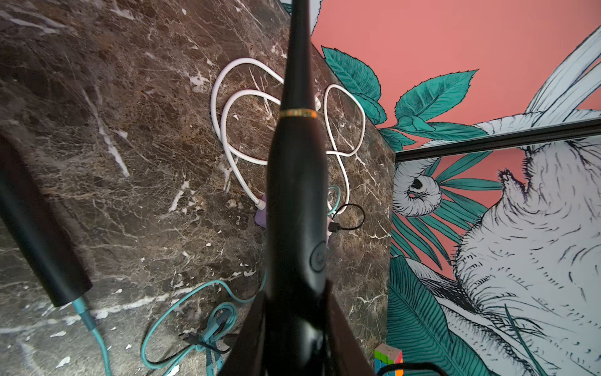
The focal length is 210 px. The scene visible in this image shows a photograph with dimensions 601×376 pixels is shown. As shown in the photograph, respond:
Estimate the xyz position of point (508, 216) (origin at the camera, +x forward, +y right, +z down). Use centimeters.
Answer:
(61.0, 62.0, 9.3)

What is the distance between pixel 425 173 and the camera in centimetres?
80.4

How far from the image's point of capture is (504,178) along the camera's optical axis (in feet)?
2.123

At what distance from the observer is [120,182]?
21.6 centimetres

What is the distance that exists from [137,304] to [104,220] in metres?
0.088

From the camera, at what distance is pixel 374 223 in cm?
64.2

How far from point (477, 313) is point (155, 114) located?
85.5 centimetres

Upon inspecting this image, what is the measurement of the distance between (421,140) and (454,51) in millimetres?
350

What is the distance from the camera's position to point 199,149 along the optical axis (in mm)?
277

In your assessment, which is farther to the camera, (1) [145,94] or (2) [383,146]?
(2) [383,146]

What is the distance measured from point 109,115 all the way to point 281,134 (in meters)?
0.239

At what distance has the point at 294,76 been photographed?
0.232 feet

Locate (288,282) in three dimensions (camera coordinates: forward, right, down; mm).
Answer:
(70, -2, 31)

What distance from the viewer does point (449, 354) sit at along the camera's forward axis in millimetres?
592

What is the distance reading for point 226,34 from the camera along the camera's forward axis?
0.318 meters

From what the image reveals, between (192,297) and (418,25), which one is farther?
(418,25)

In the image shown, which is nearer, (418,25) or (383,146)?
(418,25)
